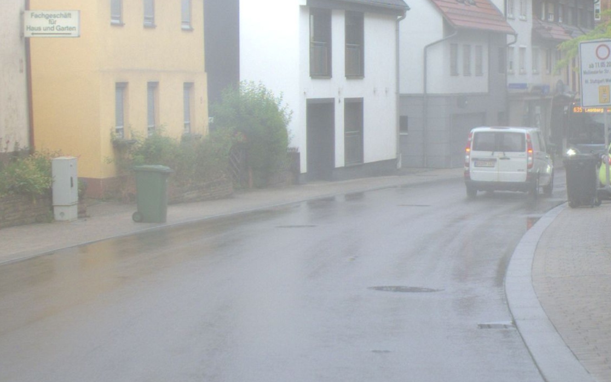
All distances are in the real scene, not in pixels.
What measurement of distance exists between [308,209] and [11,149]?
2439 centimetres

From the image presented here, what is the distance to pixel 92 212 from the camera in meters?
34.2

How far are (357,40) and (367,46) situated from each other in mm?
2015

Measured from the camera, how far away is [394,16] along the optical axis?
212 ft

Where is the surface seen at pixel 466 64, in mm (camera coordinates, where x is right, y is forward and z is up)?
(6504, 75544, 5058)

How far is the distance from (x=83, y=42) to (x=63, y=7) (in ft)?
2.91

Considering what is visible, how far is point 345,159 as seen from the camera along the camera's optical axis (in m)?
59.8

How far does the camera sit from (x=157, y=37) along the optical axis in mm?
43732

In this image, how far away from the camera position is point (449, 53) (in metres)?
74.5

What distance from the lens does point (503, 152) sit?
1893 inches

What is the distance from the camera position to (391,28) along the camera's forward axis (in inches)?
2529

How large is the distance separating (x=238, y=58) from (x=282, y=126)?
5.18m

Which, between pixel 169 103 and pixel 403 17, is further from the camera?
pixel 403 17

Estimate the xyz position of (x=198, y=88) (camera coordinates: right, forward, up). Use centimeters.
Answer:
(-265, 4640, 251)

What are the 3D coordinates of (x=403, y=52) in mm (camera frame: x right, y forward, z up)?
(3424, 65756, 4806)

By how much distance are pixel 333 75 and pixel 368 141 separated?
4864mm

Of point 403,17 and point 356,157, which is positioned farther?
point 403,17

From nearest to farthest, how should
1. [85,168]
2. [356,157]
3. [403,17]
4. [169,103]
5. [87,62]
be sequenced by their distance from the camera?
[85,168] < [87,62] < [169,103] < [356,157] < [403,17]

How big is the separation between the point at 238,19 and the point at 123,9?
15.4 m

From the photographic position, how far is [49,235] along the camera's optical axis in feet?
96.6

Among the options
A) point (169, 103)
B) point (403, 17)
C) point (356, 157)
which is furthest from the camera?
point (403, 17)

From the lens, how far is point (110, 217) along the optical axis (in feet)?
116
